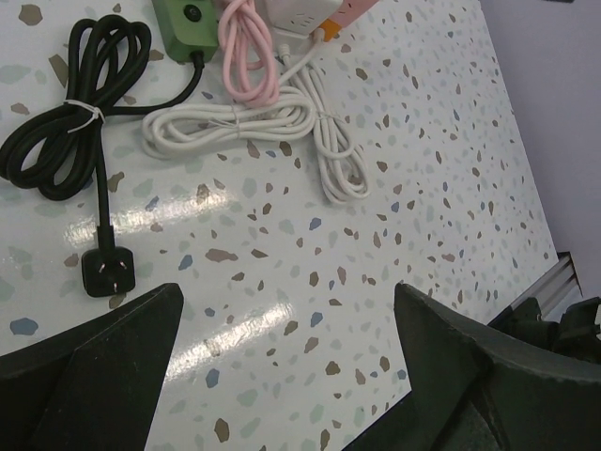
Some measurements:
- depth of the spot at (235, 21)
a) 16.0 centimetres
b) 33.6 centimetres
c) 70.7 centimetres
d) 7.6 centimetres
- b) 33.6 centimetres
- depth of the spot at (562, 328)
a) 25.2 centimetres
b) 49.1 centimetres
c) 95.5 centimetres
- b) 49.1 centimetres
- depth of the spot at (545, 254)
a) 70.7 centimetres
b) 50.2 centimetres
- a) 70.7 centimetres
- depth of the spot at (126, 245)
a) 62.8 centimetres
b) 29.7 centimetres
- b) 29.7 centimetres
